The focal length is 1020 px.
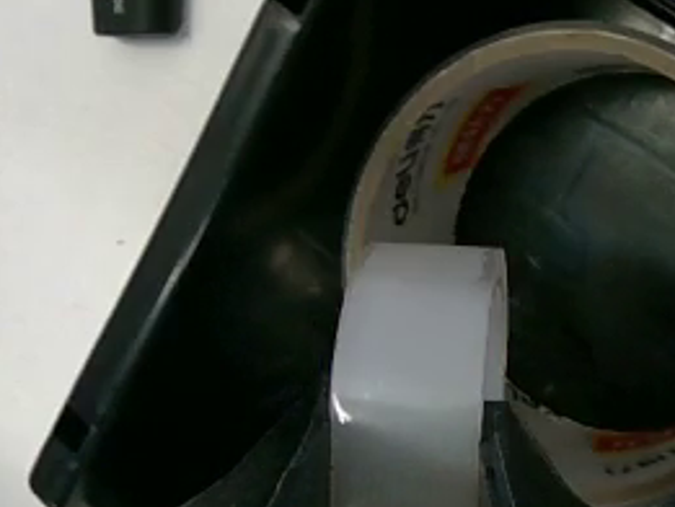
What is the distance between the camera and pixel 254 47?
0.531 feet

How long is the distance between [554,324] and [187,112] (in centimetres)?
11.1

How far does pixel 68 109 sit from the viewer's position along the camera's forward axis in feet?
0.945

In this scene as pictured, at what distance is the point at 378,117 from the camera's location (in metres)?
0.187

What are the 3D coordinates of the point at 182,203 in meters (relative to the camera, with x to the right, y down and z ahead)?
(-0.025, -0.008, 0.173)

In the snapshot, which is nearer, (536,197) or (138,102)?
(536,197)

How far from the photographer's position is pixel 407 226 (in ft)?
0.672

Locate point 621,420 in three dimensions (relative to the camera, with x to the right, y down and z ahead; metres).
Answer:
(0.061, 0.036, 0.212)

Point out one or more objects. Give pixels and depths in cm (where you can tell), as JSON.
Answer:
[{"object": "small grey-white plastic cylinder", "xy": [415, 355], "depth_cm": 13.5}, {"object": "grey tape ring", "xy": [433, 169]}, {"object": "black square plastic tray", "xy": [200, 298], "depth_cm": 18.2}]

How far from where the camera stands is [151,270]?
17.7 centimetres

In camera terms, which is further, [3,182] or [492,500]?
[3,182]

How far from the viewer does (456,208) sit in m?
0.224

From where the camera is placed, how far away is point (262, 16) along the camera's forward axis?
0.161m

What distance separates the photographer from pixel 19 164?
299 mm

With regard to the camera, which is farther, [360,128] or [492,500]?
[360,128]

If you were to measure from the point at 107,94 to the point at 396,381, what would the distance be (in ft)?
0.568

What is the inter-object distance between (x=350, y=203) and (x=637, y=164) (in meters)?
0.062

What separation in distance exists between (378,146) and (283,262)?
2.9 centimetres
